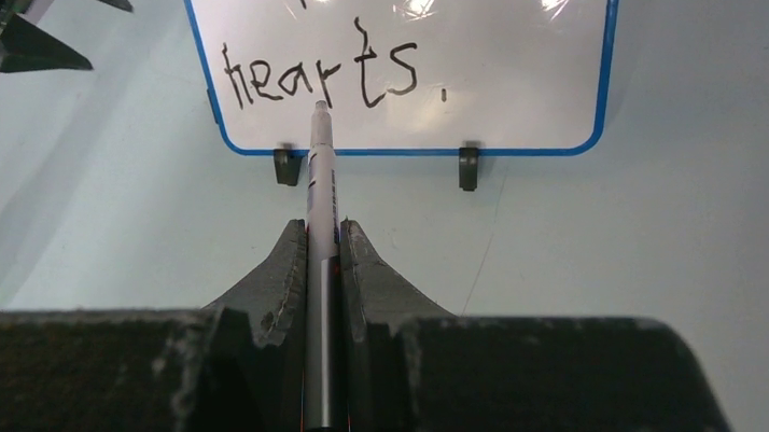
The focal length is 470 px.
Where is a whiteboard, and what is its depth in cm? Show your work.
Location: (430, 22)
Edge pixels: (194, 36), (613, 36)
Apparent span = 613 - 194 = 419 px
Actual span ≈ 29.9 cm
Distance = focal length * actual span / apparent span = 470 * 29.9 / 419 = 33.5 cm
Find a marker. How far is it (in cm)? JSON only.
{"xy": [325, 399], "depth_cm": 8.7}
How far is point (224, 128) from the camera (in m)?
0.411
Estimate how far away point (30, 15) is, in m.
0.662
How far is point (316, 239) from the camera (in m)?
0.128
